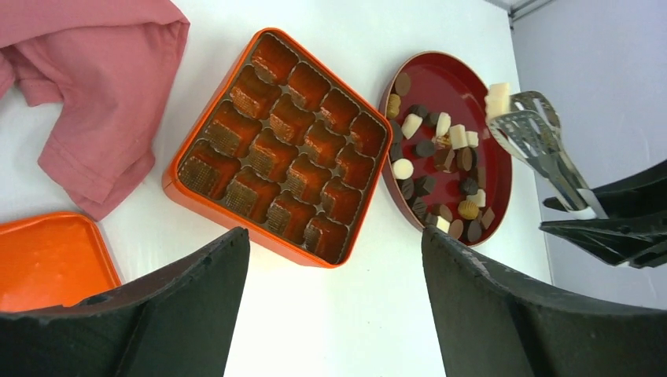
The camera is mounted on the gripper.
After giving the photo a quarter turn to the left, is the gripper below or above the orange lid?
Above
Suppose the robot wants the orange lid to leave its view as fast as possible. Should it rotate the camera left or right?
Right
